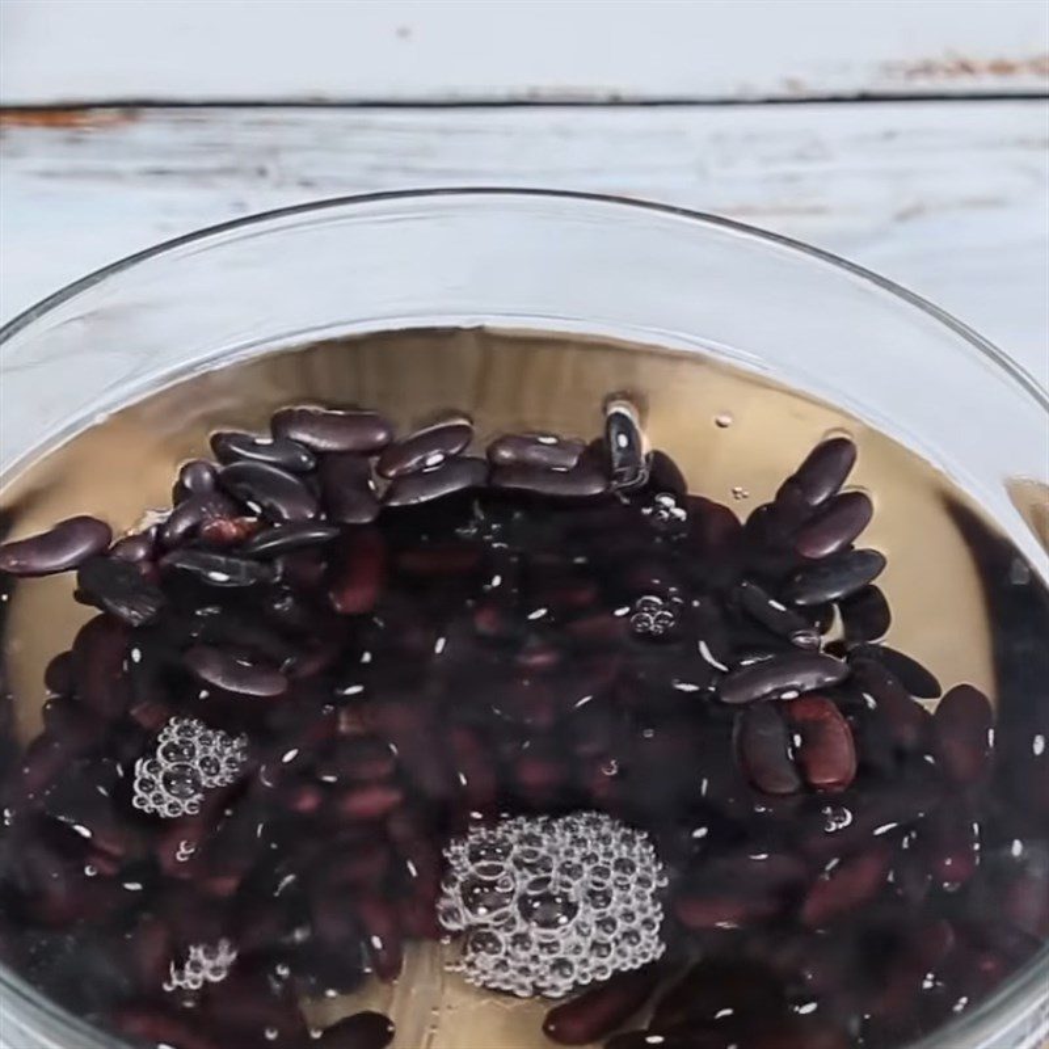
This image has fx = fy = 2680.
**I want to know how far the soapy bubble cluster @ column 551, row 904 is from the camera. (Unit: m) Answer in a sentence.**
Along the camera's viewing axis, the soapy bubble cluster @ column 551, row 904 is 0.366 meters out.

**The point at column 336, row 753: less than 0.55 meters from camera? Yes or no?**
yes

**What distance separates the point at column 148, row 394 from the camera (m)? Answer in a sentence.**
The picture puts the point at column 148, row 394 at a depth of 0.419 meters.

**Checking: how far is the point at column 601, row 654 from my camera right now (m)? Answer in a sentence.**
Measured from the camera, the point at column 601, row 654 is 0.383 meters away.

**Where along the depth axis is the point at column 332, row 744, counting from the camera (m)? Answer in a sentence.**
The depth at the point at column 332, row 744 is 0.372 meters.

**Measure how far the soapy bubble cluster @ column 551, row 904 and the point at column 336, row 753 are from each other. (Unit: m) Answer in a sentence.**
Measured in 3D, the distance from the soapy bubble cluster @ column 551, row 904 to the point at column 336, row 753 is 0.036 meters.

